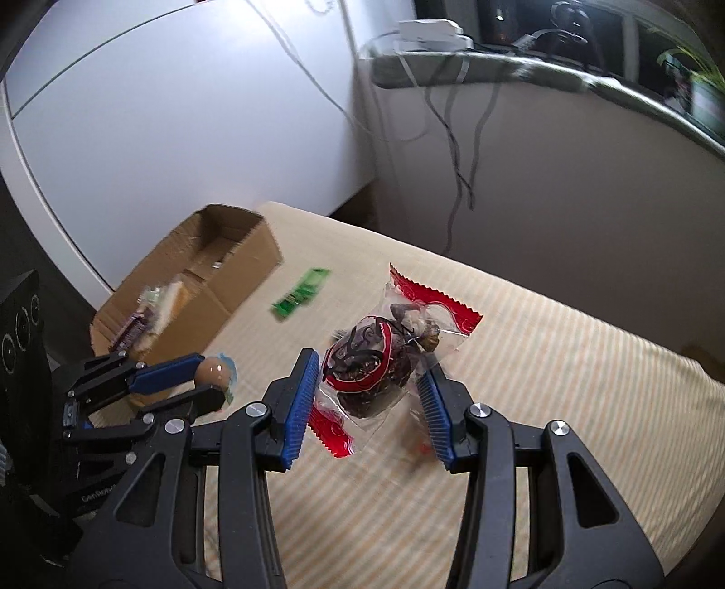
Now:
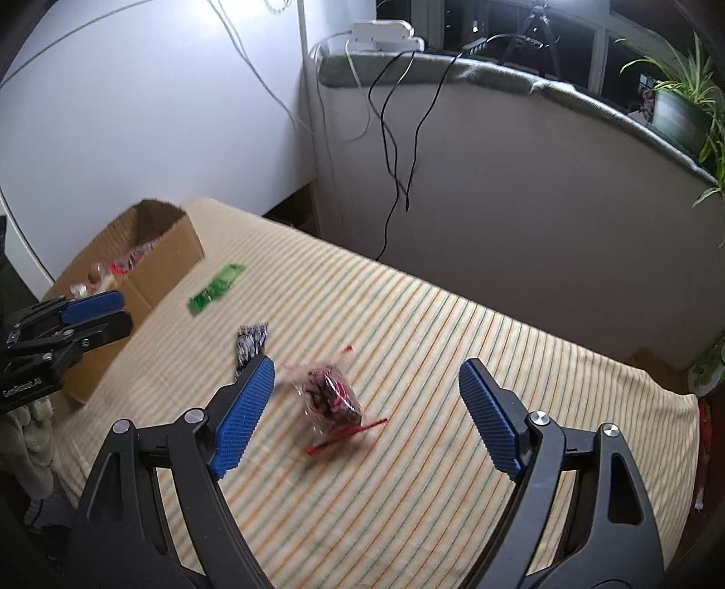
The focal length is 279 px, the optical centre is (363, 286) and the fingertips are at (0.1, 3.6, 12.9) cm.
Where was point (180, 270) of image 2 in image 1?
[258, 275]
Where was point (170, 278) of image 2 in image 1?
[248, 283]
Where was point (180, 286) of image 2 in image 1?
[259, 291]
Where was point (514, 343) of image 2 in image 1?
[593, 337]
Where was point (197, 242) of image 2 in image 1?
[275, 247]
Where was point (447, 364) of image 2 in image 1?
[539, 359]
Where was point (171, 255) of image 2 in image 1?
[249, 260]
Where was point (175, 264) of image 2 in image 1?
[253, 270]
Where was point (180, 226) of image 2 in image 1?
[258, 231]
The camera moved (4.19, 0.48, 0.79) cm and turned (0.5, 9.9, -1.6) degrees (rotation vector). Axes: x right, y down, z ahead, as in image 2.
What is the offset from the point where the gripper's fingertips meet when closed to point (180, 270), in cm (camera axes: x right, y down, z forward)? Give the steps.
Same point in image 1: (258, 275)
Lens distortion: too large to triangulate
Depth ~ 27.0 cm
Right of the camera ~ -21.1 cm
Down from the camera ~ -1.8 cm
From the fingertips = (right, down, depth) - fingertips = (-21.1, -1.8, 27.0) - (0.1, 3.6, 12.9) = (-21.2, -5.4, 14.1) cm
Would closing now pinch that exact spot? no
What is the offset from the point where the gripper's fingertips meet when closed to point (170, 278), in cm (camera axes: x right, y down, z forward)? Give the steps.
Same point in image 1: (248, 283)
Lens distortion: too large to triangulate
Depth ~ 25.9 cm
Right of the camera ~ -21.8 cm
Down from the camera ~ -0.9 cm
From the fingertips = (right, down, depth) - fingertips = (-21.8, -0.9, 25.9) - (0.1, 3.6, 12.9) = (-21.9, -4.5, 13.0) cm
Would closing now pinch that exact spot? no
